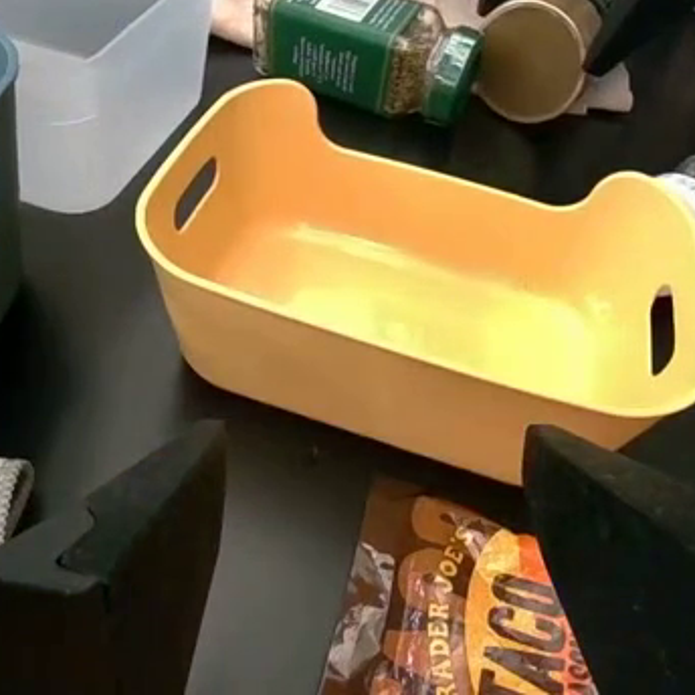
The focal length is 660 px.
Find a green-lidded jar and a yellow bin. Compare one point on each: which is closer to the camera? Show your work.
Green-lidded jar: at (354, 39), depth ≈ 30.0 cm
Yellow bin: at (411, 304), depth ≈ 24.2 cm
Compare the depths: 24.2 < 30.0
Closer to the camera: yellow bin
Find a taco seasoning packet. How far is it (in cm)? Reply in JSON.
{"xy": [451, 623], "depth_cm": 16.7}
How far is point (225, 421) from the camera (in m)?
0.209
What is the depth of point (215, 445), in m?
0.095
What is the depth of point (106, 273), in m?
0.244
